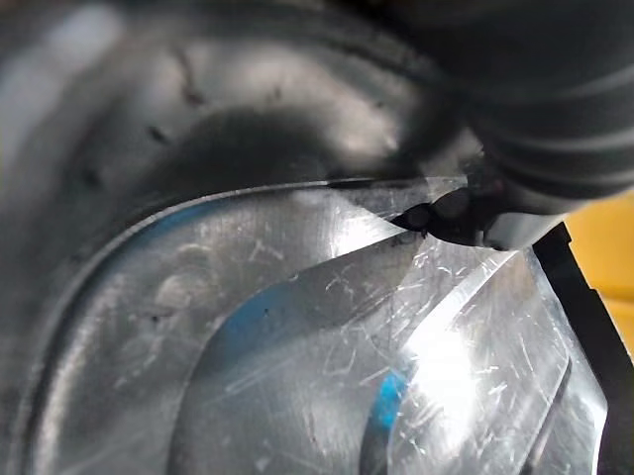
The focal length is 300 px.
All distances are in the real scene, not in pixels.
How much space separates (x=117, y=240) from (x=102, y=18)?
0.046 m

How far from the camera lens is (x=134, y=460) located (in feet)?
0.217

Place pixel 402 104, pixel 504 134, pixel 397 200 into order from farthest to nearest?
1. pixel 397 200
2. pixel 402 104
3. pixel 504 134

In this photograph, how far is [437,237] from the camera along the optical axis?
10.2 cm

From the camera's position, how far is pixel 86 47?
2.24 inches

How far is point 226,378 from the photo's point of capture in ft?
0.261

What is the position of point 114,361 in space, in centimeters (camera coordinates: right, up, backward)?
(-4.8, -2.6, -6.9)

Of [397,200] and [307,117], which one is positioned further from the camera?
[397,200]

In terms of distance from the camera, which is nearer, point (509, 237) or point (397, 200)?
point (509, 237)

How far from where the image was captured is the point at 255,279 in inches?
3.42

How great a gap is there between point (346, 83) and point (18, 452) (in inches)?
3.91

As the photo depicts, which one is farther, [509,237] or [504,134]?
[509,237]

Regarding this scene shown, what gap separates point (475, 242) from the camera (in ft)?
0.304

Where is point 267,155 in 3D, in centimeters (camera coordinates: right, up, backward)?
(-1.6, 2.5, -8.5)

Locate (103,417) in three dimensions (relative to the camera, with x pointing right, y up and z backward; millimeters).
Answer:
(-48, -37, -65)

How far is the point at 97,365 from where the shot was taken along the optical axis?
6.7 cm

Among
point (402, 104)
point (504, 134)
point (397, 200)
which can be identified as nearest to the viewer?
point (504, 134)

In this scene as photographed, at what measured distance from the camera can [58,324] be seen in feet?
0.211

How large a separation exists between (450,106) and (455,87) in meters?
0.021

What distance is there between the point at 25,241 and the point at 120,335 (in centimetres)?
3.4

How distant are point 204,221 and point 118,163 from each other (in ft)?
0.075

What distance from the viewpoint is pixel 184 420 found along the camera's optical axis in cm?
7.3
